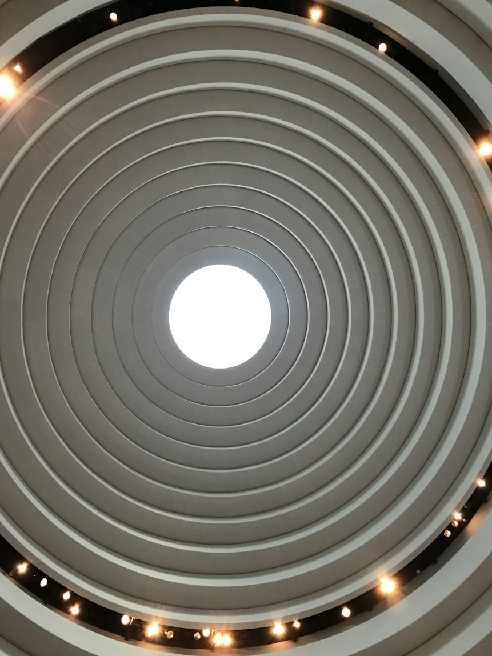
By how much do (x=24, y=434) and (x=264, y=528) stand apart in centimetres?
786

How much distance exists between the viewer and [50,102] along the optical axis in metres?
11.5

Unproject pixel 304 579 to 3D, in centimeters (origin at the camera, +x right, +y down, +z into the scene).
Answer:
(172, 736, 1365)

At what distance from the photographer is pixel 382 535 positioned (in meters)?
13.7

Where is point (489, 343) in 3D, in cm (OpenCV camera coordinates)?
(682, 41, 1289)

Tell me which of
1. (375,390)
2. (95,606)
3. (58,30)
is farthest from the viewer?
(375,390)

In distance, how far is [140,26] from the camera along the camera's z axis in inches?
426

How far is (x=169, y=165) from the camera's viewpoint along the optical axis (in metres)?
13.5

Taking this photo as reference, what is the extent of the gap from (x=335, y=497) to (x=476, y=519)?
3.95 metres

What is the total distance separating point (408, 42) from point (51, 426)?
14524mm

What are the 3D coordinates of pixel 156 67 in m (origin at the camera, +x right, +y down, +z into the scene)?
(-2.43, -7.11, 12.04)

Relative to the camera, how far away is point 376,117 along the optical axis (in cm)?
1275

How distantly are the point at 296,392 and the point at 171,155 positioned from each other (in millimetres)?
8670

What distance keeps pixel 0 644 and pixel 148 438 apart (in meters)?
6.19

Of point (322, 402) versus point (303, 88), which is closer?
point (303, 88)

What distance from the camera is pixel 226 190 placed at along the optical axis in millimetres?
14327

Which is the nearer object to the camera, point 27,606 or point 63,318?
point 27,606

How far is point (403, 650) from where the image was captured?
1216 centimetres

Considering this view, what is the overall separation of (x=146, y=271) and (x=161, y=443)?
5.67 metres

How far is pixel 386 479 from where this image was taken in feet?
46.5

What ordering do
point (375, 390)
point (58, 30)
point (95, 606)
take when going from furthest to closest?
1. point (375, 390)
2. point (95, 606)
3. point (58, 30)

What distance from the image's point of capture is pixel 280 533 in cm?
1469

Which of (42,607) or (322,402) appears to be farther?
(322,402)
